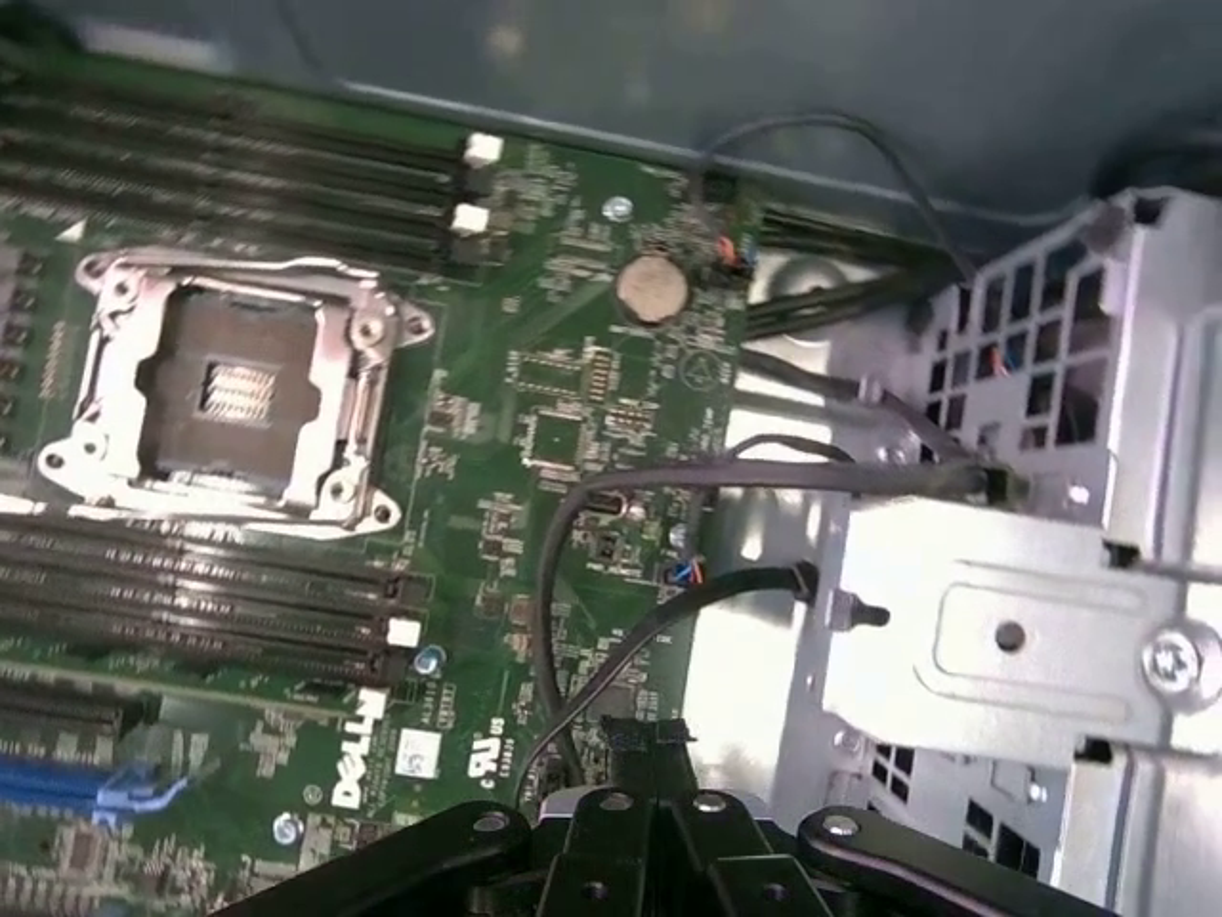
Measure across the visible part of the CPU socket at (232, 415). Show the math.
Real span: about 7.5 cm
Edges: (220, 521), (250, 263)
Span in the image = sqrt((250 - 220)^2 + (521 - 263)^2) = 260 px
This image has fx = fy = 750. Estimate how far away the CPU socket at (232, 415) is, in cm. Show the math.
Distance = focal length * real span / span in the image = 750 * 7.5 / 260 = 21.6 cm
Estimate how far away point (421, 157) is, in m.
0.220
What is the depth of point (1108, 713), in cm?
14.8
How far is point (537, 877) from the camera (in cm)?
9.8
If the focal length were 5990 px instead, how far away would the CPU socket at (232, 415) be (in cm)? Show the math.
Distance = focal length * real span / span in the image = 5990 * 7.5 / 260 = 172.8 cm
